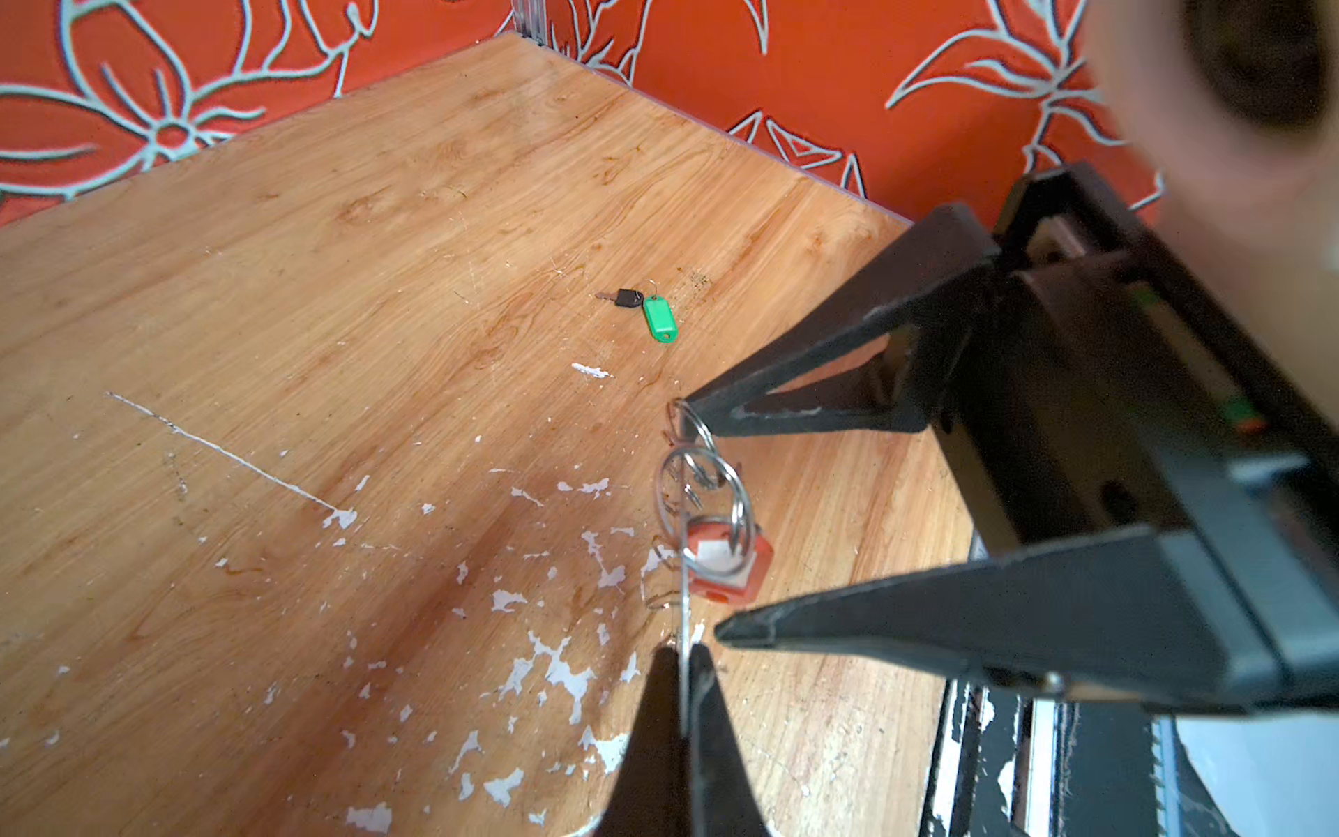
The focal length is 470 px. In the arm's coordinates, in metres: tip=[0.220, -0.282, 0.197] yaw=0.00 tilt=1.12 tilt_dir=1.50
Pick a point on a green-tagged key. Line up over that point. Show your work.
Green-tagged key: at (659, 319)
Spot straight below the gripper: (626, 738)
Error right in the image ≈ 0.010 m
Error up in the image ≈ 0.276 m
Image right, in the arm's axes = (cos(yaw), sin(yaw)) = (cos(0.00), sin(0.00)) = (1.000, 0.000)
Image up, in the arm's axes = (-sin(yaw), cos(yaw)) = (0.000, 1.000)
Move = error right × image right + error up × image up = 0.010 × (1.000, 0.000) + 0.276 × (0.000, 1.000) = (0.010, 0.276) m
Goal = tip + move = (0.220, -0.282) + (0.010, 0.276) = (0.230, -0.006) m
Distance to move = √(0.010² + 0.276²) = 0.276 m
Lined up before moving (within 0.02 m)? 0.276 ≥ 0.02, so no
